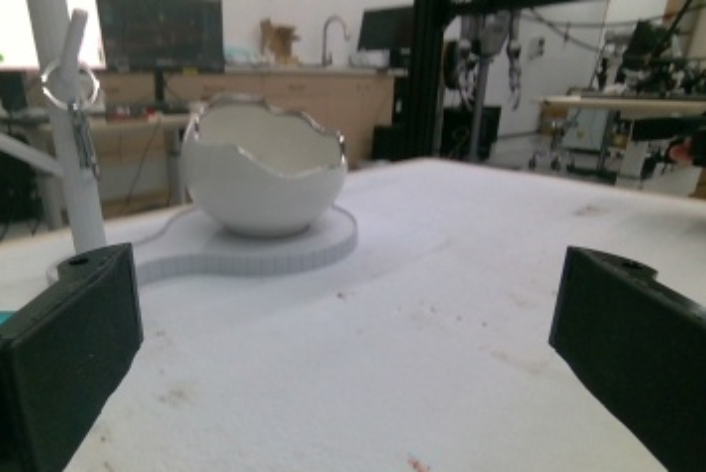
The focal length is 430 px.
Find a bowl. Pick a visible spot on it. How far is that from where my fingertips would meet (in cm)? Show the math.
Where the fingertips would meet: pixel (339, 267), depth ~ 11.4 cm
Bowl: pixel (239, 174), depth ~ 30.4 cm
Ahead = object depth - fingertip depth = 30.4 - 11.4 = 19.0 cm
Right of the fingertips ~ -5.4 cm
Down from the fingertips ~ -5.3 cm
Total distance = sqrt(ahead**2 + right**2 + down**2) = sqrt(19.0**2 + (-5.4)**2 + (-5.3)**2) = 20.5 cm
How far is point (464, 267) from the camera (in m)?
0.330
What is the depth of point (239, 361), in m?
0.221
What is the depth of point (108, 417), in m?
0.184
